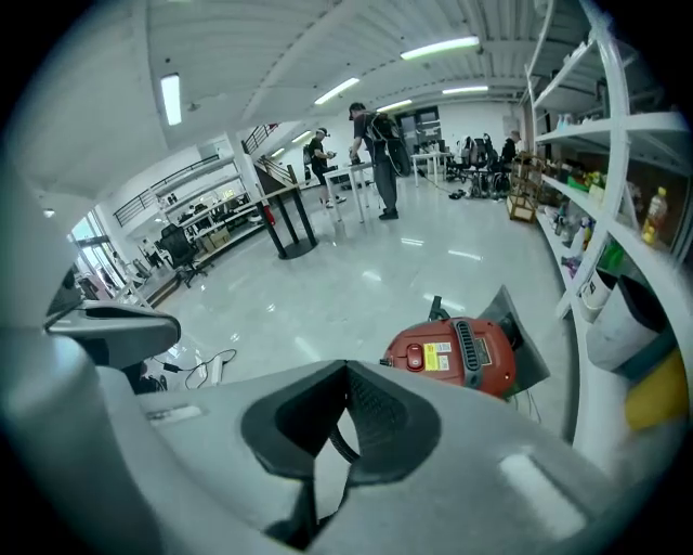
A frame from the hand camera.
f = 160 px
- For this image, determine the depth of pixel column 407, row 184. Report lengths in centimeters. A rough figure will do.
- Approximately 377 centimeters.
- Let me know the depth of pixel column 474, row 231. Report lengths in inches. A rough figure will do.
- Approximately 54 inches.
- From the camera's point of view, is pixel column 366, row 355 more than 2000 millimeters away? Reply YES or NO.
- NO.
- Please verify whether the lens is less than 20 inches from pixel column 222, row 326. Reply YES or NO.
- NO.
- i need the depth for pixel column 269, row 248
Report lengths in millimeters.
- Approximately 2335 millimeters.
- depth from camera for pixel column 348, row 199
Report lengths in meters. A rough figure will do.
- Approximately 3.67 meters.
